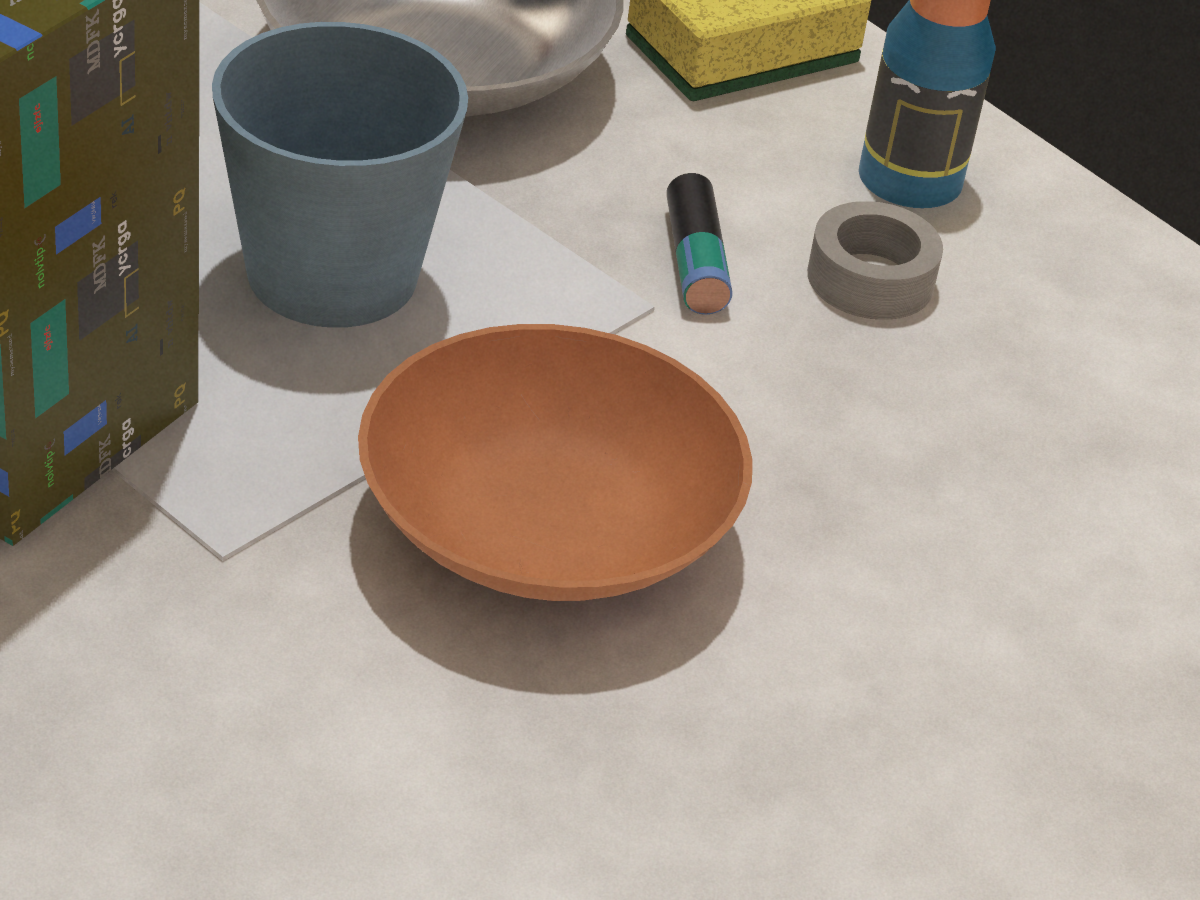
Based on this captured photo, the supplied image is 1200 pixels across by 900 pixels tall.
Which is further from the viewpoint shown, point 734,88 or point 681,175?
point 734,88

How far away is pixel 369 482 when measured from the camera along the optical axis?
0.832 metres

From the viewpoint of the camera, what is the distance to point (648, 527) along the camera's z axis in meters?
0.872

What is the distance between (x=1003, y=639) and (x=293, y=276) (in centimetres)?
27.8

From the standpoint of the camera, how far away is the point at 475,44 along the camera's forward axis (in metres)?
1.081

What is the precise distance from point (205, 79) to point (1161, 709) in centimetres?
46.0

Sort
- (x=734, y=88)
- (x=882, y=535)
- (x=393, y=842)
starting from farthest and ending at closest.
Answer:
(x=734, y=88) > (x=882, y=535) > (x=393, y=842)

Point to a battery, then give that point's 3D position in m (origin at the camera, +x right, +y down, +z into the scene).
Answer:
(698,244), at (0.037, -0.076, 0.973)

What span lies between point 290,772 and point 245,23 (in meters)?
0.411

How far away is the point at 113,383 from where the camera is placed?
33.38 inches

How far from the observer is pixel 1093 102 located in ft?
8.235

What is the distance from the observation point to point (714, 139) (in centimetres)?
105.7

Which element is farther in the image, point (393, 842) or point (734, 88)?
point (734, 88)

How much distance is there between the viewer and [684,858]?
0.774 m

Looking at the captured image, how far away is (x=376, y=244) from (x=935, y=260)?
0.214 meters

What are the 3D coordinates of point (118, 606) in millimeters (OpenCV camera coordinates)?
(-152, 50, 828)

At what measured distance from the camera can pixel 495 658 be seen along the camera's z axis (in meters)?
0.828

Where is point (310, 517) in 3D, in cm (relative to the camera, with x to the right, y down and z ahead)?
(-9.6, 2.2, 86.7)
